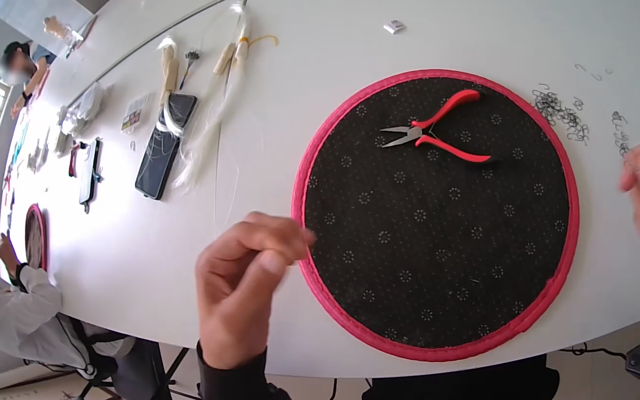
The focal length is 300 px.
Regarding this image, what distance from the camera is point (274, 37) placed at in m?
0.40

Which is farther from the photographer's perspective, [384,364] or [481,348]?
[384,364]

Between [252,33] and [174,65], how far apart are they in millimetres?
167

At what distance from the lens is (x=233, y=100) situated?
391 millimetres

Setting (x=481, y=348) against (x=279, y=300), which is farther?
(x=279, y=300)

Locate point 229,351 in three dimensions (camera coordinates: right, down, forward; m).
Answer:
(-0.068, 0.104, 0.185)

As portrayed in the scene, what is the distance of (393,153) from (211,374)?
10.54 inches

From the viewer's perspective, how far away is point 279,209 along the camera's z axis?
0.34m

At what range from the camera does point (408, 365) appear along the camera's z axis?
247mm

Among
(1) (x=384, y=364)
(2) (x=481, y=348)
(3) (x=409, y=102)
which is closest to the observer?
(2) (x=481, y=348)

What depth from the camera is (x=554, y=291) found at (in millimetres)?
211

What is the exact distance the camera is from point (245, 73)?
397 mm

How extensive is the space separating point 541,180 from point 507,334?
15.8 cm

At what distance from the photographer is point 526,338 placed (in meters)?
0.21

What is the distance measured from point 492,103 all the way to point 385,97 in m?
0.12

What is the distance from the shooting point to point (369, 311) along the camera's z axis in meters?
0.27

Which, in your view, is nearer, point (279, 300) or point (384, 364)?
point (384, 364)

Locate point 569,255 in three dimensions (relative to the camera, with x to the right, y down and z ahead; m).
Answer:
(0.240, 0.054, 0.212)

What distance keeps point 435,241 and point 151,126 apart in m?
0.49

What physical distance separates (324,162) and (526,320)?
259 millimetres

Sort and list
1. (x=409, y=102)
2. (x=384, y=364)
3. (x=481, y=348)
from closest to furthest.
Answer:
(x=481, y=348) < (x=384, y=364) < (x=409, y=102)

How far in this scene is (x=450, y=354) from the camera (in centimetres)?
23.5

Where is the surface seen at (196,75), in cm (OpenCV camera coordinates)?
(-21.3, -20.3, 43.8)
